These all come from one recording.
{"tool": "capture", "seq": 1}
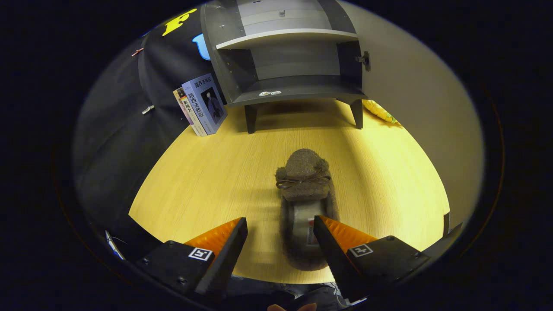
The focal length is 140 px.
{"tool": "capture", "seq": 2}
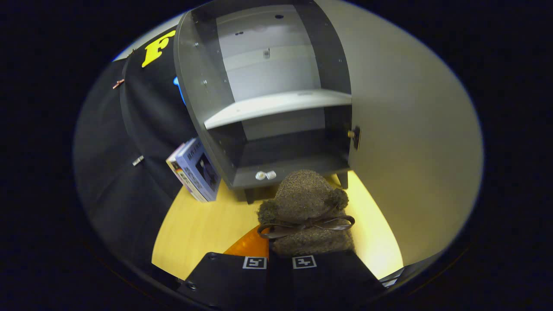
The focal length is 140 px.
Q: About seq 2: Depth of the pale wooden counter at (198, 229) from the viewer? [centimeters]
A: About 37.9 cm from the camera.
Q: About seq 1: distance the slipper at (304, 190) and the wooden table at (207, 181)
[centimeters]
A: Best guess: 24.1 cm.
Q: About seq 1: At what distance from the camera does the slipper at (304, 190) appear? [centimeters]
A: Approximately 18.3 cm.
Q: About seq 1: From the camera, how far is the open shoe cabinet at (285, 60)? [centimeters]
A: 43.1 cm or so.
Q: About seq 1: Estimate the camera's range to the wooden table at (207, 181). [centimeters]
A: The depth is 30.6 cm.
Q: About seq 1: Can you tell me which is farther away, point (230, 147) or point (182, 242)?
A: The farther one is point (230, 147).
